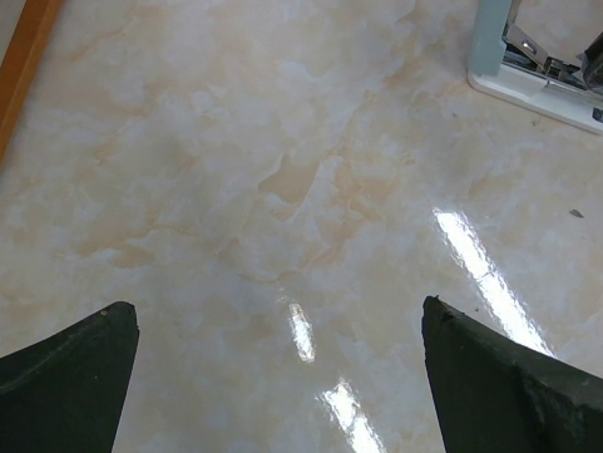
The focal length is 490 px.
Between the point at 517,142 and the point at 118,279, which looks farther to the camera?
the point at 517,142

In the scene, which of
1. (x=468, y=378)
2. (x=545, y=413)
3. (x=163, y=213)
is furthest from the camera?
(x=163, y=213)

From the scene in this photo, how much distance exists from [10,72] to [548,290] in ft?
1.201

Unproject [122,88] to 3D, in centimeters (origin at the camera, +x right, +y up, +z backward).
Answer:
(-12.1, 9.3, -32.6)

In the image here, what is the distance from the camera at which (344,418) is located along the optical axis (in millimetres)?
295

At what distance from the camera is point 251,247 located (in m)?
0.311

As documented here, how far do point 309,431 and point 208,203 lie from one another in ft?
0.507

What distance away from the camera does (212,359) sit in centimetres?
29.6

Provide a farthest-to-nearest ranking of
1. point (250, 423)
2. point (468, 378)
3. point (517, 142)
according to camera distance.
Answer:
1. point (517, 142)
2. point (250, 423)
3. point (468, 378)

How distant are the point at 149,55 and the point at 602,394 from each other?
328 mm

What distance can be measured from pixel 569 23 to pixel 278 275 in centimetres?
26.8

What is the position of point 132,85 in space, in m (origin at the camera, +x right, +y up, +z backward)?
(-0.114, 0.094, -0.327)

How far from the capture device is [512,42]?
0.299 m

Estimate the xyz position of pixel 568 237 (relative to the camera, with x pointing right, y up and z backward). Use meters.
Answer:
(0.173, -0.008, -0.326)

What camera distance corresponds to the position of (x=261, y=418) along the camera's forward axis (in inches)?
11.48

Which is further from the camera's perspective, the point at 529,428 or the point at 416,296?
the point at 416,296

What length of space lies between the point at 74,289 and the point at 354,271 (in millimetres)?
177

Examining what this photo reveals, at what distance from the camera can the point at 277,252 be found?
0.312 meters

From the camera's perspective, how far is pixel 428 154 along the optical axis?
0.331m

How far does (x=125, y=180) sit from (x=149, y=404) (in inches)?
5.63

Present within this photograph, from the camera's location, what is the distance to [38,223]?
12.02 inches

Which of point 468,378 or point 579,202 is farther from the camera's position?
point 579,202

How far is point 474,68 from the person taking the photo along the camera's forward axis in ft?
1.064
